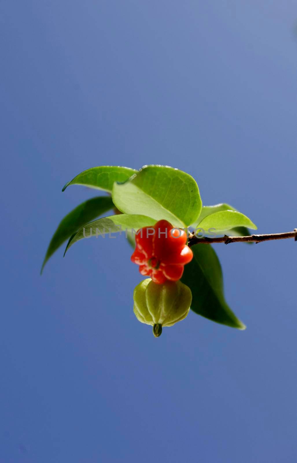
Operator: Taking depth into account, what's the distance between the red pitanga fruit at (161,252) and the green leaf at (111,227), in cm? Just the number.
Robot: 2.9
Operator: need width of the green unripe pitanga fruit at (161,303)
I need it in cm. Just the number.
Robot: 2.2
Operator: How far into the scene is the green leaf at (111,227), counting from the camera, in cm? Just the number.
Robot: 22.6
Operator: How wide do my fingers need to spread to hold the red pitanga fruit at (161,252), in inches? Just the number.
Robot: 0.8
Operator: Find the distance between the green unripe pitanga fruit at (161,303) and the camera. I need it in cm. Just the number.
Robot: 21.1
